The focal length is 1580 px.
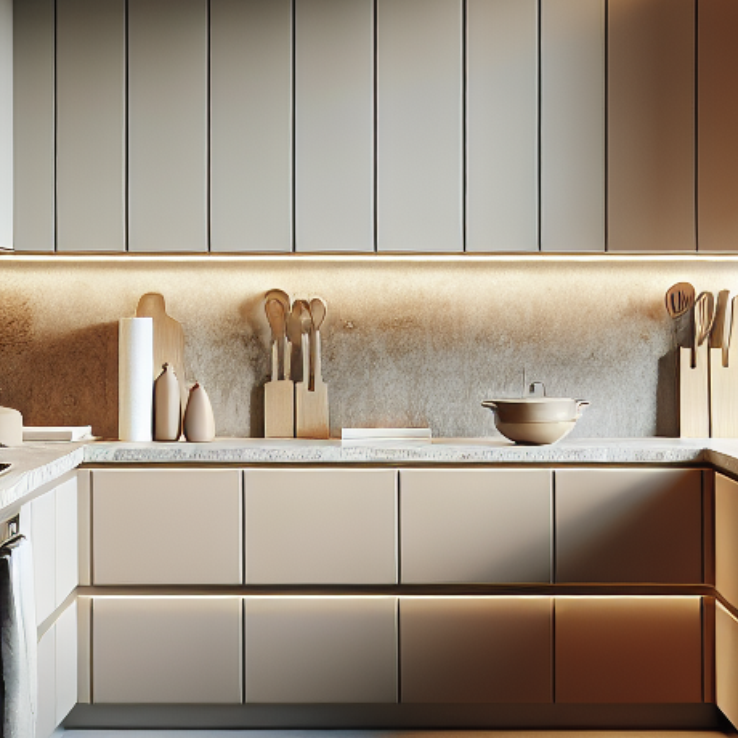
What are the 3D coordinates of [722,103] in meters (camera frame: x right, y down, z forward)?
(1.19, -0.89, 5.27)

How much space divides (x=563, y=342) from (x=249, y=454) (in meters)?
1.30

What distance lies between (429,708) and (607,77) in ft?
7.09

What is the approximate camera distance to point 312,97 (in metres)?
5.29

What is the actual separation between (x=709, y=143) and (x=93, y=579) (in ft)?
8.16

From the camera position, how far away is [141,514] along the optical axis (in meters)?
5.09

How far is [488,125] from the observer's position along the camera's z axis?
528cm

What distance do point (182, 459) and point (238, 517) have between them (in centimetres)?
26

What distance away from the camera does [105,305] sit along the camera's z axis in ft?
18.7

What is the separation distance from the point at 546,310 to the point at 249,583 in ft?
4.91

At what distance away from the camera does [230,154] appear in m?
5.30

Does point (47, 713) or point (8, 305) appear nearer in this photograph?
point (47, 713)

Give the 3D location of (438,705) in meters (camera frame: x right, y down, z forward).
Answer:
(0.22, 1.08, 5.08)

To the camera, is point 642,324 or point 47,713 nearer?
point 47,713

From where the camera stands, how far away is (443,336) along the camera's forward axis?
5.70 meters

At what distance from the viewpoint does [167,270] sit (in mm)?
5706

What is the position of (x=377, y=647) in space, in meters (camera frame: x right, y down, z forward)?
(0.03, 0.89, 5.06)

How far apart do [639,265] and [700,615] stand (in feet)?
4.37

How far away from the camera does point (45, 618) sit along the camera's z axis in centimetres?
458

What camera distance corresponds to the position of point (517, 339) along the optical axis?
5.70m
